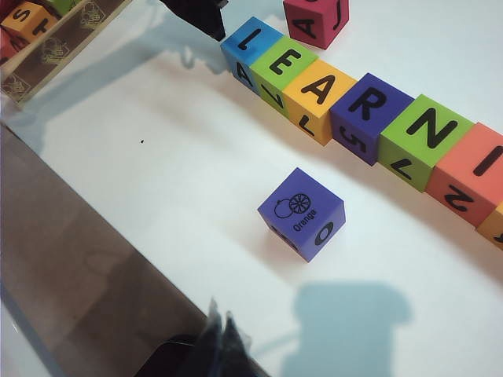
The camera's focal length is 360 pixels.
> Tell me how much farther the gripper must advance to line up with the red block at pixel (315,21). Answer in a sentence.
The remaining forward travel before the fingers are even with the red block at pixel (315,21) is 36.4 centimeters.
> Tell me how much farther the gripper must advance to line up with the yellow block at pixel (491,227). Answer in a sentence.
The remaining forward travel before the fingers are even with the yellow block at pixel (491,227) is 16.3 centimeters.
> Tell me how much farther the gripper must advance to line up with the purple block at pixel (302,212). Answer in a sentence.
The remaining forward travel before the fingers are even with the purple block at pixel (302,212) is 17.8 centimeters.
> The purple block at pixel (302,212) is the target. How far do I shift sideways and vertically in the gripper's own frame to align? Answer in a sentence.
To center the purple block at pixel (302,212) on the tool axis, the gripper moves 4.4 centimeters to the right and 8.9 centimeters down.
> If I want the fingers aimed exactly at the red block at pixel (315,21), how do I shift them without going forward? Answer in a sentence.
Aiming the tool tip at the red block at pixel (315,21) without moving forward requires 6.6 centimeters to the right and 3.2 centimeters up.
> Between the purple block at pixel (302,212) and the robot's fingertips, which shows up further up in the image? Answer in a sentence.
In the image, the purple block at pixel (302,212) appears further up.
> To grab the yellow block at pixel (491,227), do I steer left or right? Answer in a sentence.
To bring the tool in line with the yellow block at pixel (491,227), nudge it right.
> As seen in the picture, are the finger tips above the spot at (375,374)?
Yes.
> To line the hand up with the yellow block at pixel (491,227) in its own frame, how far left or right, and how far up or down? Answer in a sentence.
The sideways and vertical offset from the gripper's axis to the yellow block at pixel (491,227) is 18.8 centimeters to the right and 9.0 centimeters down.
